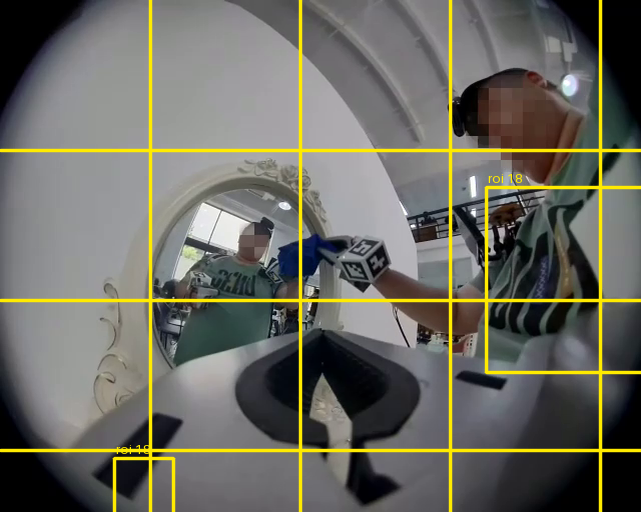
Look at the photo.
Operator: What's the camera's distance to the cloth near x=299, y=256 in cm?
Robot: 39.8 centimeters.
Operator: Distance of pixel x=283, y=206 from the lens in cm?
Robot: 44.9 centimeters.
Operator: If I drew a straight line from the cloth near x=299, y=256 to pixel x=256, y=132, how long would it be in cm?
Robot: 41.3 centimeters.
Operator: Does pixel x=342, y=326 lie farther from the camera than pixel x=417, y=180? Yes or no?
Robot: No.
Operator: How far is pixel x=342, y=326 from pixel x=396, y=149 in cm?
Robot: 542.3 centimeters.
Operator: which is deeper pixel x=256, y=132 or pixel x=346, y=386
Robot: Pixel x=256, y=132.
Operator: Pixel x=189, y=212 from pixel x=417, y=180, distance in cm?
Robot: 570.8 centimeters.
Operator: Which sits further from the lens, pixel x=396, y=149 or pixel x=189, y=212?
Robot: Pixel x=396, y=149.
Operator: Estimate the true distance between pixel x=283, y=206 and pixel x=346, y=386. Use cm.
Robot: 46.0 centimeters.
